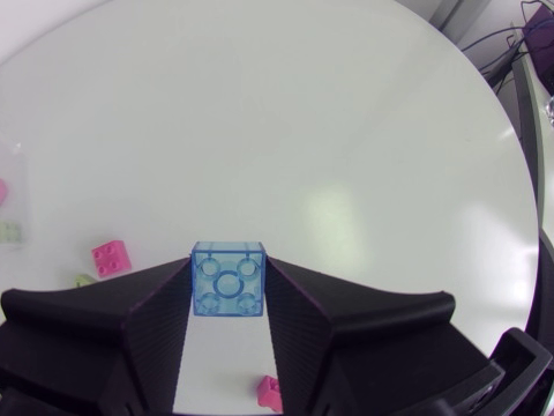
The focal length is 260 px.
> What is the Euclidean distance between the blue brick seen at x=227, y=279 and the spot at pixel x=95, y=29?
About 0.458 metres
> What is the distance between the camera and the spot at pixel x=443, y=94?
About 0.311 metres
> In this image, which is closer: the blue brick seen at x=227, y=279 or the spot at pixel x=260, y=123?
The blue brick seen at x=227, y=279
> How far do you reckon the spot at pixel x=221, y=217 is from the spot at pixel x=154, y=28?
About 0.298 metres
> How long would a straight line from the spot at pixel x=443, y=94 to the spot at pixel x=182, y=324 be?
About 0.423 metres
